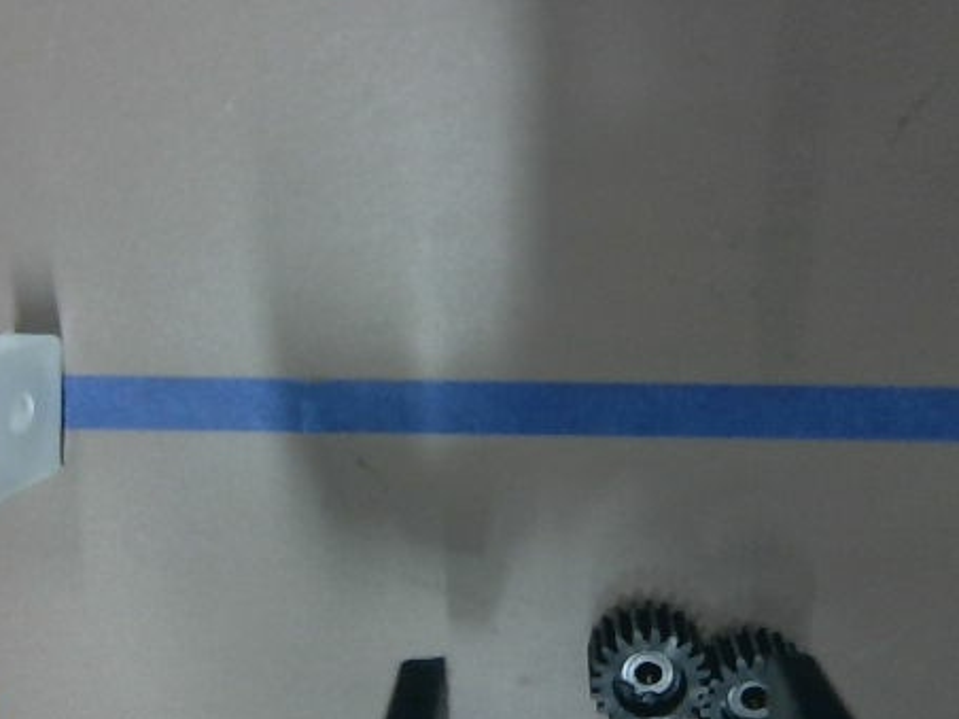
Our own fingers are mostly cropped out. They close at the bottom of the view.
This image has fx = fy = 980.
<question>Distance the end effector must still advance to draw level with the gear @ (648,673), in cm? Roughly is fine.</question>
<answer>approx. 2 centimeters</answer>
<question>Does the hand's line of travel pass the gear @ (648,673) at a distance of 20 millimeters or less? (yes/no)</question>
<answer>yes</answer>
